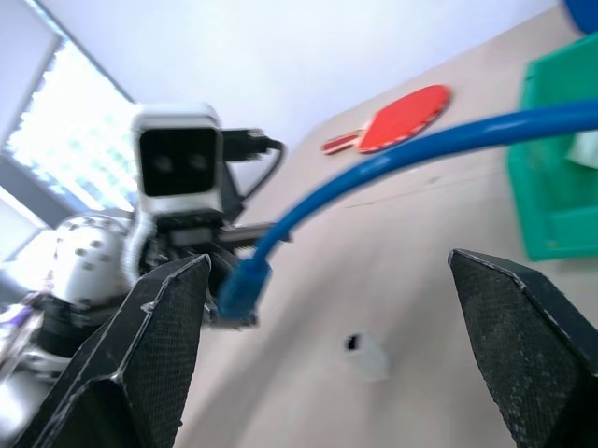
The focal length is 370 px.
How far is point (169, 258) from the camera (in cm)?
19.7
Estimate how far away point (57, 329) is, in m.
0.273
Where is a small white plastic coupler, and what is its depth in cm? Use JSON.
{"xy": [367, 355], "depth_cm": 23.7}
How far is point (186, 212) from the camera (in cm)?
20.9
